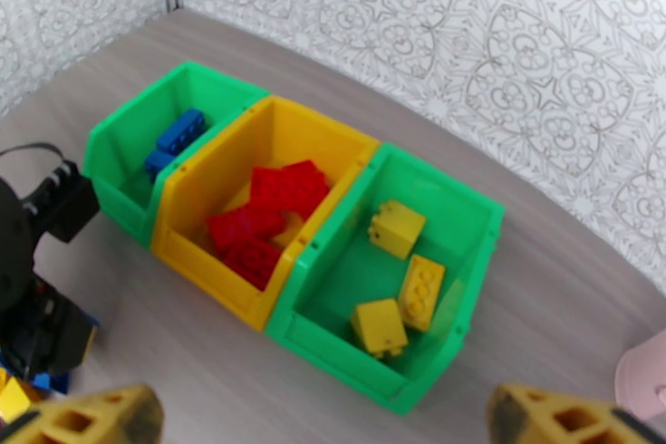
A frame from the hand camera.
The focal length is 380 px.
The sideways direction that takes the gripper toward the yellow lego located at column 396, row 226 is right.
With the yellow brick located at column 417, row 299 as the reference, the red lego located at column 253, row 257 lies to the left in the picture.
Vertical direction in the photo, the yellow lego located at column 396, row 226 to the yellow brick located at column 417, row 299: down.
